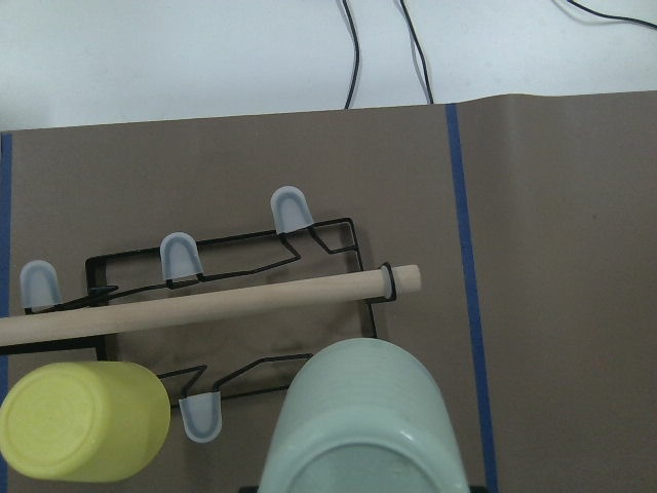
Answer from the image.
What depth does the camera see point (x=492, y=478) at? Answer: roughly 39.7 centimetres
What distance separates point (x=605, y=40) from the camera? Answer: roughly 56.3 centimetres
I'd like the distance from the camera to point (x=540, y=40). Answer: roughly 56.1 centimetres
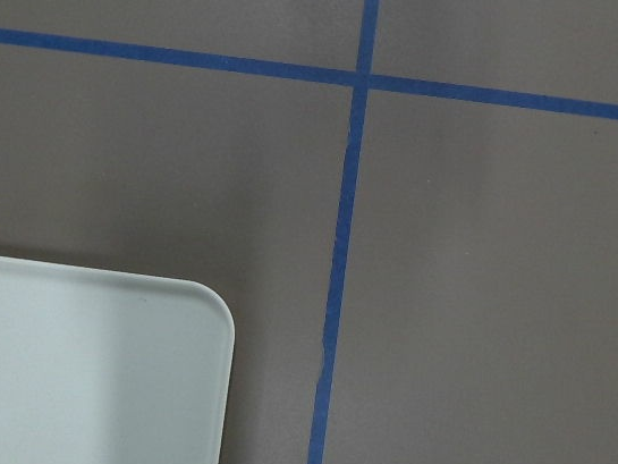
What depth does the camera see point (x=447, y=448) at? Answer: roughly 35.6 centimetres
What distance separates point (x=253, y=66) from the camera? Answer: roughly 36.0 centimetres
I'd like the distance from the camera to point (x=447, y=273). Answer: roughly 35.7 centimetres
